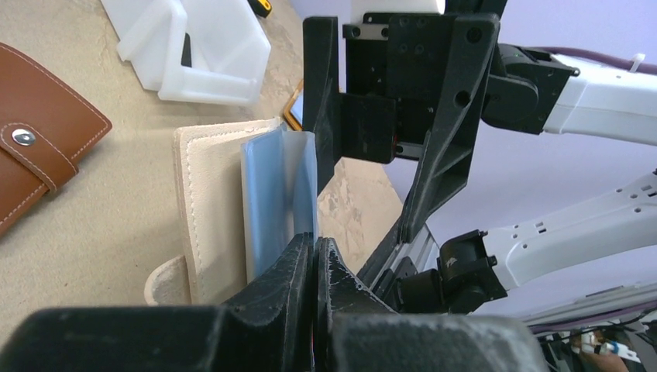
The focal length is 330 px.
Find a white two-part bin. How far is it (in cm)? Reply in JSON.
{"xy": [151, 22], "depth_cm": 25.8}
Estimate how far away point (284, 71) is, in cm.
53.9
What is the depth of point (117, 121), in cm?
25.7
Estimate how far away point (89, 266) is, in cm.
19.9
